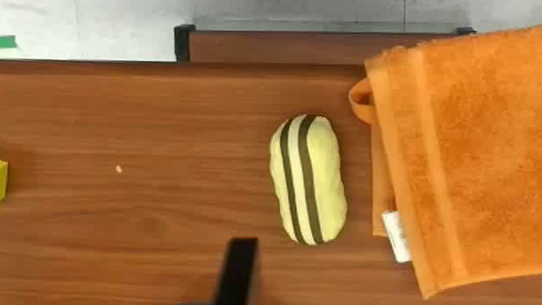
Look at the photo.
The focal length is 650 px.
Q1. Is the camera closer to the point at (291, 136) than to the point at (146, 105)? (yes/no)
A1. yes

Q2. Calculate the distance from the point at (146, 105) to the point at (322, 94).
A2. ~13.1 cm

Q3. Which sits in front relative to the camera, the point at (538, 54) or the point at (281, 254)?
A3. the point at (538, 54)

